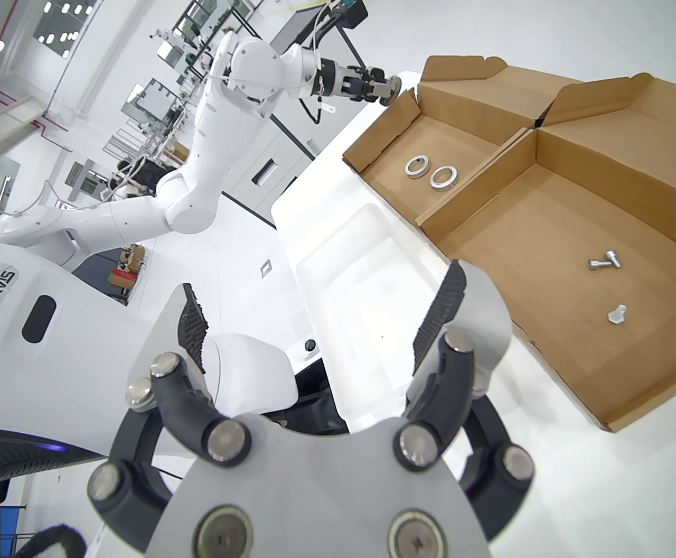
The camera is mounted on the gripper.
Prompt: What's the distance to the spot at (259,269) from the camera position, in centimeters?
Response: Somewhere near 246.1 centimeters.

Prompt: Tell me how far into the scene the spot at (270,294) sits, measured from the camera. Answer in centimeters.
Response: Approximately 216.9 centimeters.

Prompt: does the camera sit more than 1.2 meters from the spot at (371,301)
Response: no

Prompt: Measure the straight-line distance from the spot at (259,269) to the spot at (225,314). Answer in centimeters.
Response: Around 60.7 centimeters, point to point.

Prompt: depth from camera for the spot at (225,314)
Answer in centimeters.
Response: Estimated at 259.8 centimeters.

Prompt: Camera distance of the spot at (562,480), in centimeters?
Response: Around 23.0 centimeters.

